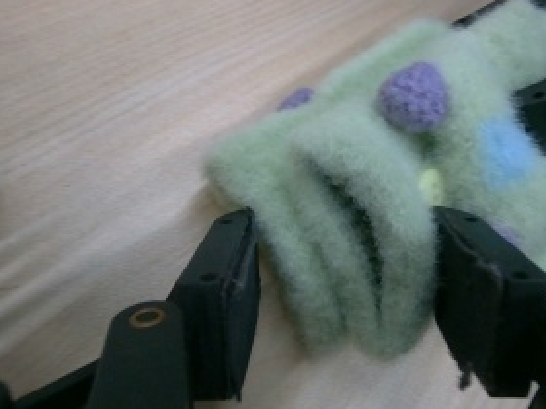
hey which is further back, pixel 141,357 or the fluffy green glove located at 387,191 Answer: The fluffy green glove located at 387,191 is the more distant one.
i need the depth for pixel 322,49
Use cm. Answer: That's 15.1cm.
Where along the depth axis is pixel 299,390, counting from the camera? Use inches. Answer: I'd say 4.1in.
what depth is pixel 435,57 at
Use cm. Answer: The camera is 11.3cm from pixel 435,57.
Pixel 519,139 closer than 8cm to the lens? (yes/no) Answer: No
